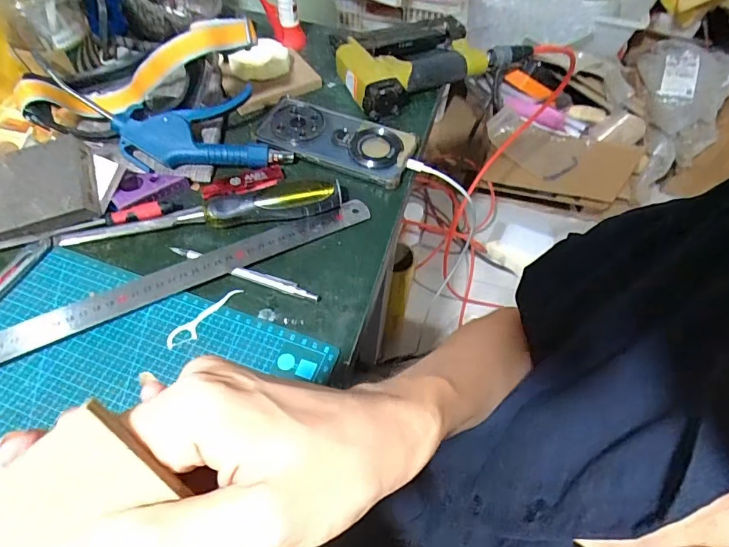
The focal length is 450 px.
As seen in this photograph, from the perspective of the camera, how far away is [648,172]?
1.291 meters

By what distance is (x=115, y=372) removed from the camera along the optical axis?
1.137ft

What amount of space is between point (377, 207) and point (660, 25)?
1.242 metres

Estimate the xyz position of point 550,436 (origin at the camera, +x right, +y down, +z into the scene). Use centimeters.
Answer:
(10.1, 8.9, 24.7)

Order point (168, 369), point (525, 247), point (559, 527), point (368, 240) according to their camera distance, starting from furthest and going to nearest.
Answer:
1. point (525, 247)
2. point (368, 240)
3. point (168, 369)
4. point (559, 527)

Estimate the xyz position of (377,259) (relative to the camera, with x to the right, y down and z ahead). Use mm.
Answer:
(12, -13, 423)

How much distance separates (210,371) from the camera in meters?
0.167

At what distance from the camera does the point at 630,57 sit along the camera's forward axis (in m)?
1.260

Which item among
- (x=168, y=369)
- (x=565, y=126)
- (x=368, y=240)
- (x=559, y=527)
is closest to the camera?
(x=559, y=527)

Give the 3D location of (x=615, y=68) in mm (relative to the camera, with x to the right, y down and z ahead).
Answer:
(581, -475, 1054)

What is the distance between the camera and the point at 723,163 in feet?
4.519

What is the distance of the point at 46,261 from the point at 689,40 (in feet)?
4.866

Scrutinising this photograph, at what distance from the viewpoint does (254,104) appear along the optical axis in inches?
20.45

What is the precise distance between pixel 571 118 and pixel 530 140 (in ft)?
0.365

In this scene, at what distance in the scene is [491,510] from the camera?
0.277 metres

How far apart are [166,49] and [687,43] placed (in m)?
1.322

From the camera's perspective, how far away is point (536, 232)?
1388 mm

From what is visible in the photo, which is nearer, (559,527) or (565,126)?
(559,527)

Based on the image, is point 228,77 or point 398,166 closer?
point 398,166

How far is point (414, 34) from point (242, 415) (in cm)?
56.5

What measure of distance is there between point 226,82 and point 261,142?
0.388ft

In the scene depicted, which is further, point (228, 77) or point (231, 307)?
point (228, 77)

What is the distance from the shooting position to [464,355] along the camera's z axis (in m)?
0.284
